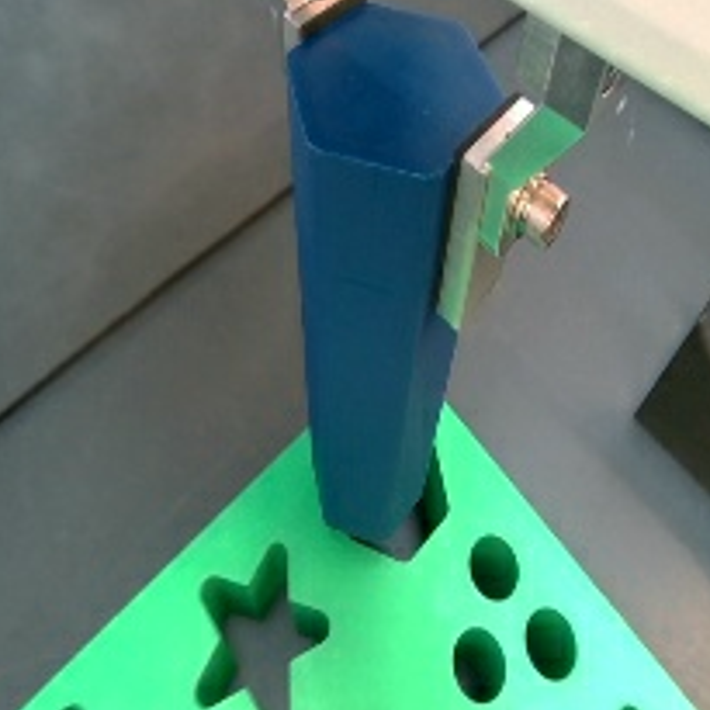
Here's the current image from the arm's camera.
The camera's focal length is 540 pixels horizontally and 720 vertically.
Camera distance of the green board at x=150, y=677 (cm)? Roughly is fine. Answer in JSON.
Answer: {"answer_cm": 22}
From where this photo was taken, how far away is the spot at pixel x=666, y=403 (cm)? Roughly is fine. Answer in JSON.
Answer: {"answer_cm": 30}
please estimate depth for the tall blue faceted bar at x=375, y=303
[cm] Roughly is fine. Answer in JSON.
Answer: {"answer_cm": 13}
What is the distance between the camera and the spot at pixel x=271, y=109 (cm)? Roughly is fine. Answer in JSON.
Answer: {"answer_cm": 38}
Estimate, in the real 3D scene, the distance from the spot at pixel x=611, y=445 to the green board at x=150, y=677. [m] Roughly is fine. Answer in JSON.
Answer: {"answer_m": 0.26}
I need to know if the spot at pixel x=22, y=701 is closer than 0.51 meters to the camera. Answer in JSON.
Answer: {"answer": true}
